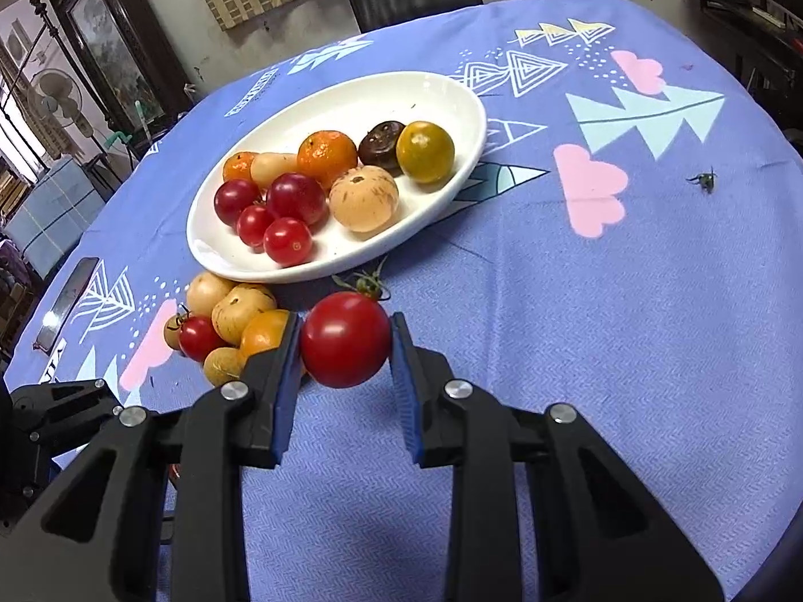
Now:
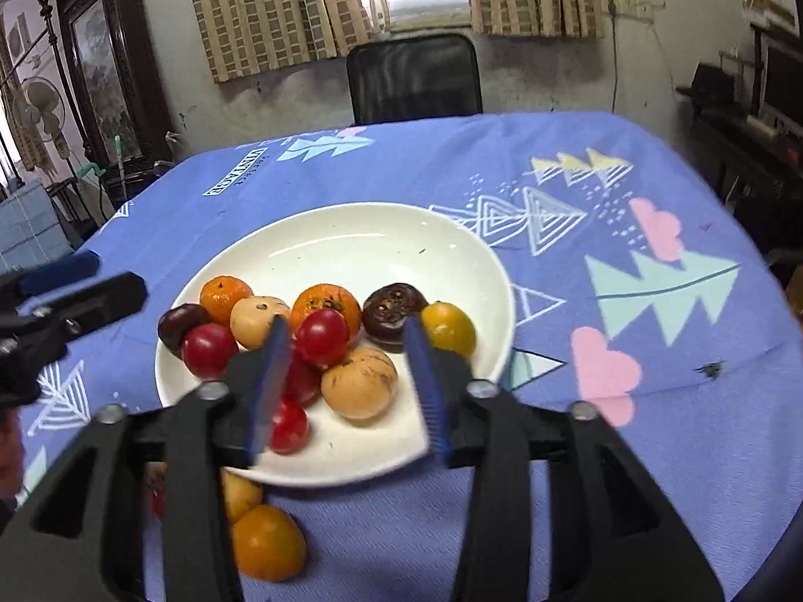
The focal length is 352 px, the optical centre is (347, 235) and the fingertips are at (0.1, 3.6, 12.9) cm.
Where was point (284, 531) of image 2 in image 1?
[290, 323]
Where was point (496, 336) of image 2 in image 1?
[472, 145]
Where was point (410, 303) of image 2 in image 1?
[396, 132]
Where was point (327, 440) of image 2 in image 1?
[331, 251]
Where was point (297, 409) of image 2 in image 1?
[302, 228]
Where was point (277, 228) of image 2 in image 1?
[286, 113]
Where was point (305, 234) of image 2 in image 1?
[311, 112]
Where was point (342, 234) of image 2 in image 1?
[343, 106]
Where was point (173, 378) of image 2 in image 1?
[205, 230]
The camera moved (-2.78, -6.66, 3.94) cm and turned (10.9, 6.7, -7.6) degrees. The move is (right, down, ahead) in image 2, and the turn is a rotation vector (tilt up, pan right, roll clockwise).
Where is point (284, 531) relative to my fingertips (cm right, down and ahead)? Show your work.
In image 1: (290, 323)
Lens distortion: too large to triangulate
Depth by eye ≈ 11.7 cm
Right of the camera ≈ -2.9 cm
Down from the camera ≈ 13.6 cm
From the fingertips = (right, down, depth) − fingertips = (-2.9, 13.6, 11.7) − (0.1, 3.6, 12.9) = (-3.0, 10.0, -1.2) cm
Between the fingers? no
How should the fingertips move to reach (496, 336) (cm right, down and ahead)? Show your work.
In image 1: (472, 145)
Lens distortion: too large to triangulate
Depth by eye ≈ 18.8 cm
Right of the camera ≈ 8.8 cm
Down from the camera ≈ 5.9 cm
From the fingertips = (right, down, depth) − fingertips = (8.8, 5.9, 18.8) − (0.1, 3.6, 12.9) = (8.7, 2.3, 5.9) cm
Between the fingers? no
